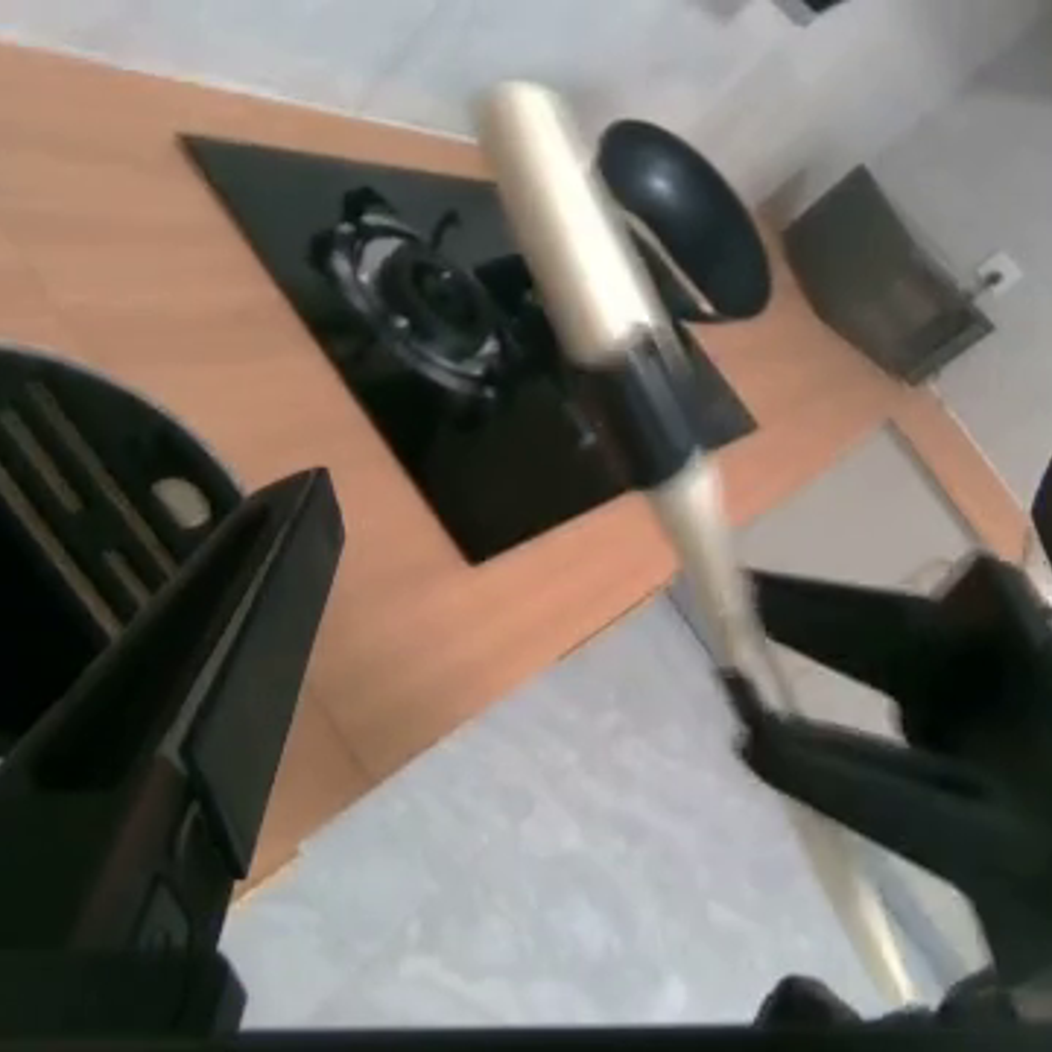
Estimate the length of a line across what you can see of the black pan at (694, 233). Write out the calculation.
Real size ≈ 26.0 cm
Opposite edges: (639, 121), (738, 320)
Apparent size = sqrt((738 - 639)^2 + (320 - 121)^2) = 222 px
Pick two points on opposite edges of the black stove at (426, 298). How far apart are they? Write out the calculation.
Real size ≈ 40.1 cm
Opposite edges: (332, 158), (574, 517)
Apparent size = sqrt((574 - 332)^2 + (517 - 158)^2) = 433 px
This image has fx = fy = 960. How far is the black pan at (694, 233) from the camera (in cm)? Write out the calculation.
Distance = focal length * real size / apparent size = 960 * 26.0 / 222 = 112.4 cm
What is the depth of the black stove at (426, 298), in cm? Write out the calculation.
Distance = focal length * real size / apparent size = 960 * 40.1 / 433 = 88.9 cm
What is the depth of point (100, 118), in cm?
71.0
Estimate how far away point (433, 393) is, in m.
0.812
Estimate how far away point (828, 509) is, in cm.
200.5
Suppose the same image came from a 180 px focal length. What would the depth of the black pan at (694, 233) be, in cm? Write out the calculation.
Distance = focal length * real size / apparent size = 180 * 26.0 / 222 = 21.1 cm
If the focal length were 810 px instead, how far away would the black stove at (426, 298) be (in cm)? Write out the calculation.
Distance = focal length * real size / apparent size = 810 * 40.1 / 433 = 75.0 cm
